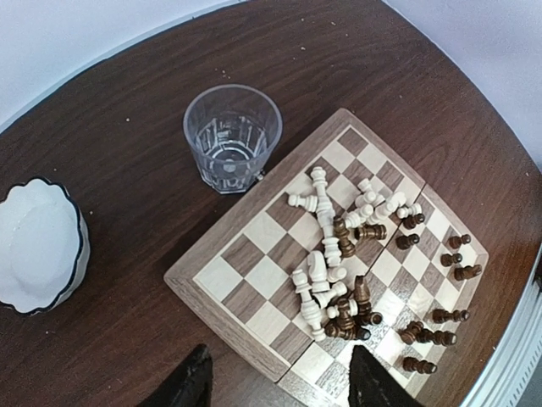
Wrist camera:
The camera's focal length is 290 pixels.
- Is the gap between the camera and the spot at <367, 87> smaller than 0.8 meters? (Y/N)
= Y.
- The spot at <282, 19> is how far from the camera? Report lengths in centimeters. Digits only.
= 41.6
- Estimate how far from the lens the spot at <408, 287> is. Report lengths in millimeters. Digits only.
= 281
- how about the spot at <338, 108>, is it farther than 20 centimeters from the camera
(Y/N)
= Y.
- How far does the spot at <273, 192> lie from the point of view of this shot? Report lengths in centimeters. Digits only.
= 28.7
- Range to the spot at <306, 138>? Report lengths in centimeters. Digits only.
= 31.5
